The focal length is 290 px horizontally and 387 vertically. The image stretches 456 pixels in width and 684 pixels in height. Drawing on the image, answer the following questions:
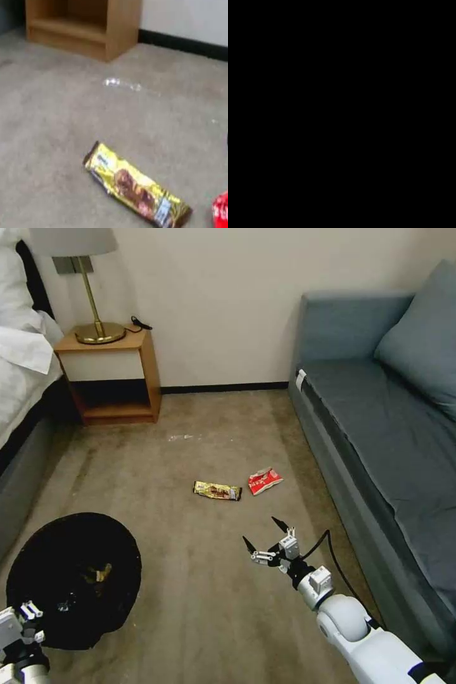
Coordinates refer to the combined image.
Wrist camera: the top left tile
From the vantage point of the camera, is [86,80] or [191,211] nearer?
[191,211]

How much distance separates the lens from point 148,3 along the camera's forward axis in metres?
1.299

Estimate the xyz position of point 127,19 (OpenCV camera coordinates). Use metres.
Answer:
(0.054, -0.291, 1.196)

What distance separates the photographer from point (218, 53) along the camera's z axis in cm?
122.7

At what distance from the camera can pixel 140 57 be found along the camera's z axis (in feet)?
3.863

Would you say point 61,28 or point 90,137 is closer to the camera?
point 90,137

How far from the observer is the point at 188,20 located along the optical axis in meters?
1.249

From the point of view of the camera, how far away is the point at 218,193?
553mm

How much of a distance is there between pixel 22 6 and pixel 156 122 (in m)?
0.957

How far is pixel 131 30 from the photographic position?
4.084 ft

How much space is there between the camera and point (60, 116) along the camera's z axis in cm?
72.8

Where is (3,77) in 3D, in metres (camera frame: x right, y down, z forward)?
(-0.352, -0.086, 0.896)

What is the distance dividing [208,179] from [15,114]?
46.3cm

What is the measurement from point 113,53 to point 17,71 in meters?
0.367

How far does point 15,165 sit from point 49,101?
263mm

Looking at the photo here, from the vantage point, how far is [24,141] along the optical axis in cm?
62.5

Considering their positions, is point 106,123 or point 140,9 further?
point 140,9
